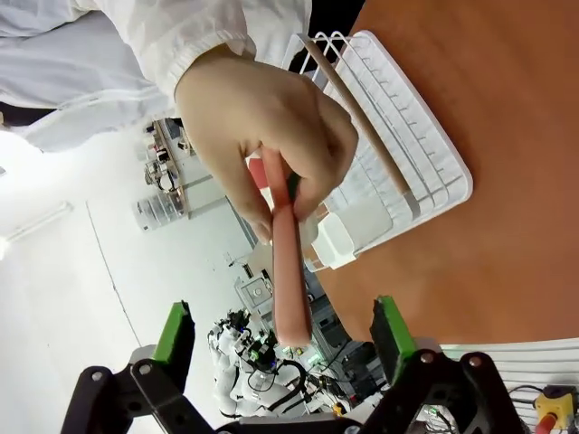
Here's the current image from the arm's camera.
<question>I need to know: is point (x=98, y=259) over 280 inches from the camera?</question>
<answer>No.</answer>
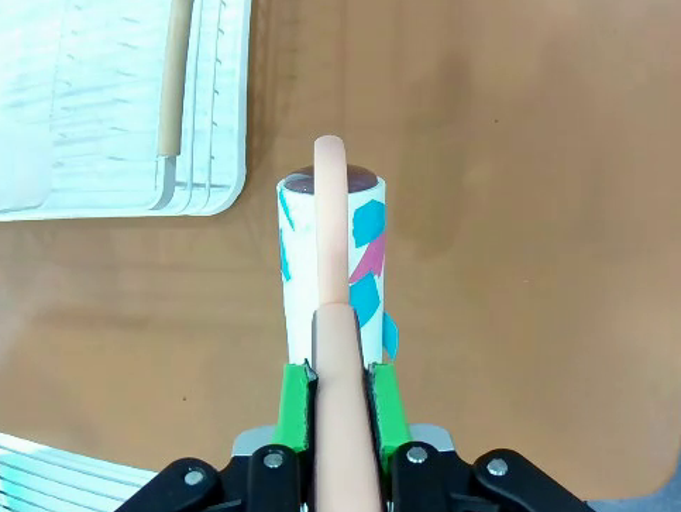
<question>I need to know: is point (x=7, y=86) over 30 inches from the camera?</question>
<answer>No.</answer>
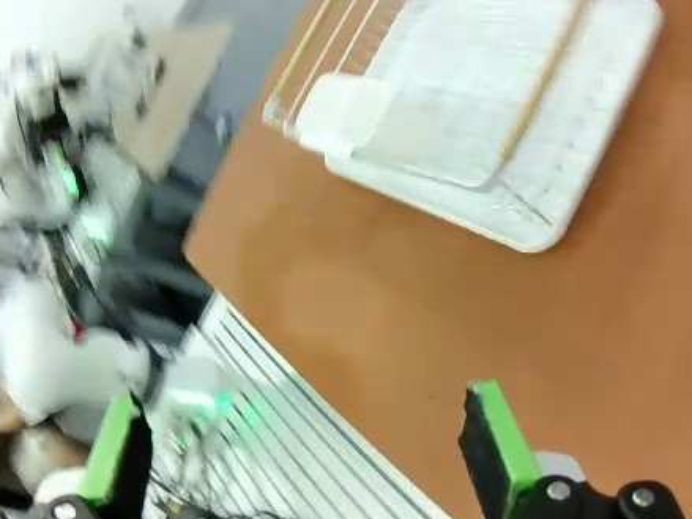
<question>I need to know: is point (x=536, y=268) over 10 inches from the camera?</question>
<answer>Yes.</answer>
